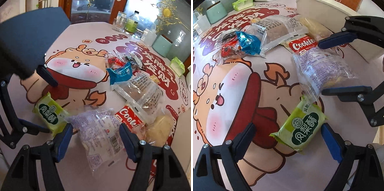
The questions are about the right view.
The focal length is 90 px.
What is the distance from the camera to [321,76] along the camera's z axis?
0.099 metres

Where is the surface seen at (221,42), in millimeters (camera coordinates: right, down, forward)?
(-157, -128, 143)

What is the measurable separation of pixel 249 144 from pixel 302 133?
0.064 meters

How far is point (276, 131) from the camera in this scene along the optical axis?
114 millimetres

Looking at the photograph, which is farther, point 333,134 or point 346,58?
point 346,58

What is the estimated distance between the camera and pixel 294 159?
103 millimetres

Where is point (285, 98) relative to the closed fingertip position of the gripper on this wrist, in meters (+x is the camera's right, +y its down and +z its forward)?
(-0.002, -0.036, 0.000)

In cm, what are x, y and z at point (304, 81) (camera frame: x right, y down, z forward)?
(2.1, -1.8, 11.6)

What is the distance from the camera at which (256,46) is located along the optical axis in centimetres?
12.3

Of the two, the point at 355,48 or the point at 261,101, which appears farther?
the point at 355,48

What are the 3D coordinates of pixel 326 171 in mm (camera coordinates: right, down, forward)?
(61, 120, 96)

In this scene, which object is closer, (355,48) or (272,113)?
(272,113)

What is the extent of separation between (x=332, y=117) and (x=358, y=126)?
0.214 ft

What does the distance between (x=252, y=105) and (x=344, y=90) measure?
0.120 meters

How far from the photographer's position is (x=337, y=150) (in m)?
0.061

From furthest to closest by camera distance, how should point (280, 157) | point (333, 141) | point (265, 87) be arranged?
1. point (265, 87)
2. point (280, 157)
3. point (333, 141)

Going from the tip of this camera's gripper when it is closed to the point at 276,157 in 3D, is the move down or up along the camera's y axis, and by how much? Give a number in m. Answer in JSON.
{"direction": "down", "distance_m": 0.045}

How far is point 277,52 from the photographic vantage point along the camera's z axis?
0.155 m

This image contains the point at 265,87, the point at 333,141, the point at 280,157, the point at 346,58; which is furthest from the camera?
the point at 346,58

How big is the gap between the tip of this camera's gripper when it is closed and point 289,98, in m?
0.036

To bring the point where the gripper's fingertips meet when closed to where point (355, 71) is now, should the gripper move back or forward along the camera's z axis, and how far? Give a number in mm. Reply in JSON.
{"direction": "forward", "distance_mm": 28}

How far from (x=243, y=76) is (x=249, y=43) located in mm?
56

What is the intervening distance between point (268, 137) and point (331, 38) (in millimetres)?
157

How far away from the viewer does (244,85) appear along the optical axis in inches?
5.20

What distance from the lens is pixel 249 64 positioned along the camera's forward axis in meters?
0.145

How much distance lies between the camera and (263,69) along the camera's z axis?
0.142m

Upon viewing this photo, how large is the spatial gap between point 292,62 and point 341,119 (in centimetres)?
12.6
